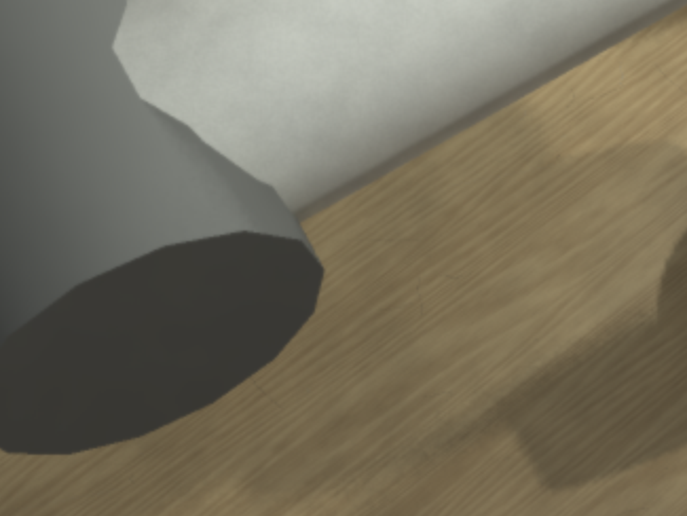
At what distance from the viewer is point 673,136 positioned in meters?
0.978

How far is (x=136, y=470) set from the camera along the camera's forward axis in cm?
92.0

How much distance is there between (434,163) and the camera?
0.981 meters

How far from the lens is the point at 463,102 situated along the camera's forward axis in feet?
1.799
